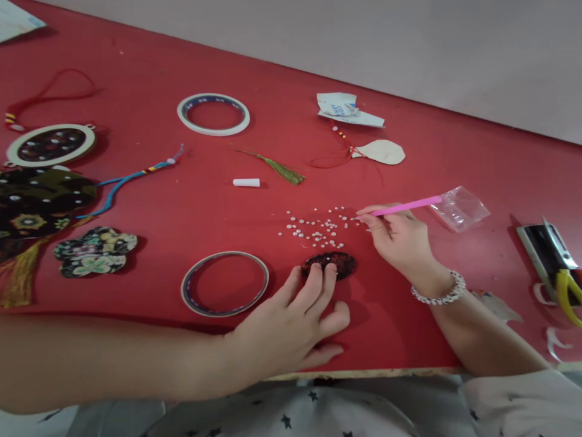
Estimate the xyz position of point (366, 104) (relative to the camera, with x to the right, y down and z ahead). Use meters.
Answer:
(0.143, -0.287, 0.344)

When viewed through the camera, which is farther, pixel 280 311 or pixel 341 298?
pixel 341 298

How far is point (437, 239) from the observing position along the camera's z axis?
0.269 metres

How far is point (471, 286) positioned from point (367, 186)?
0.252 metres

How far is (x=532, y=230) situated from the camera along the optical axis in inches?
11.71

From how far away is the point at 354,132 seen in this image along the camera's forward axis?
314mm

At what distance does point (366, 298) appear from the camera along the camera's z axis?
0.752 ft

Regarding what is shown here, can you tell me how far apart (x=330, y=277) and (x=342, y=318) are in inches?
1.99

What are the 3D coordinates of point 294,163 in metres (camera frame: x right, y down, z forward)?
(0.005, -0.106, 0.278)

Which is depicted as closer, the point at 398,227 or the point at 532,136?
the point at 398,227

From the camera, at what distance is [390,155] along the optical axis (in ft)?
0.999

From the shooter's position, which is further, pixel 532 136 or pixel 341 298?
pixel 532 136

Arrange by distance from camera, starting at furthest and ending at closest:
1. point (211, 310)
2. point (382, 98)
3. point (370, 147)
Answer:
point (382, 98) > point (370, 147) > point (211, 310)

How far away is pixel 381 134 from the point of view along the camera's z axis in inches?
12.72

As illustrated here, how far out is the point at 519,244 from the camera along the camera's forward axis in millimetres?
283

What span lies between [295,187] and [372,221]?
4.70 inches

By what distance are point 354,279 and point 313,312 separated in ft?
0.267

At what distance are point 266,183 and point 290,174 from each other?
3.8 cm

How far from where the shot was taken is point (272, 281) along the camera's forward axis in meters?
0.227

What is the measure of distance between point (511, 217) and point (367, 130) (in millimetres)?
340

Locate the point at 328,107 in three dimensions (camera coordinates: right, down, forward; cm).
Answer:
(6.5, -25.4, 32.2)

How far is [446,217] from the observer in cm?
27.9

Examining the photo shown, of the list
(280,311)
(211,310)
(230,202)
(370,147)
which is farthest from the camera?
(370,147)
